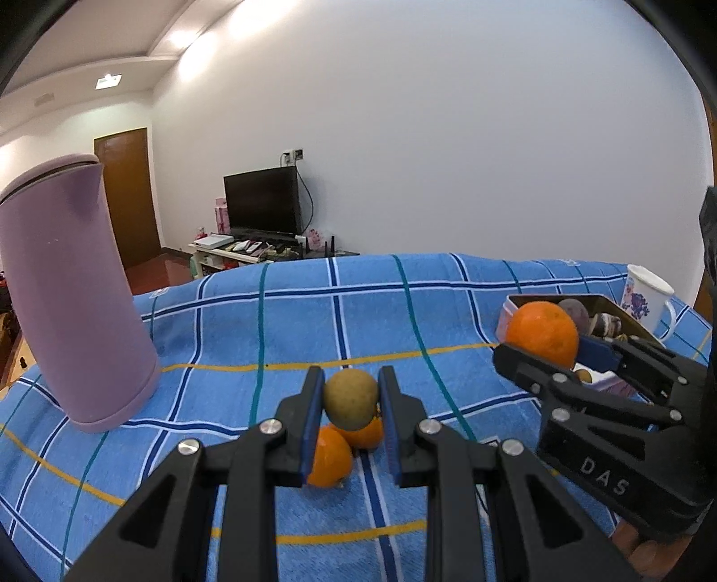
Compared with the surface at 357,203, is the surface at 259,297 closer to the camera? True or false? true
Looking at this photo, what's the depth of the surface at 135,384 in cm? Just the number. 18.6
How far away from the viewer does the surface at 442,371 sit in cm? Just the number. 23.7
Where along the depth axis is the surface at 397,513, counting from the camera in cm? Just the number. 12.5
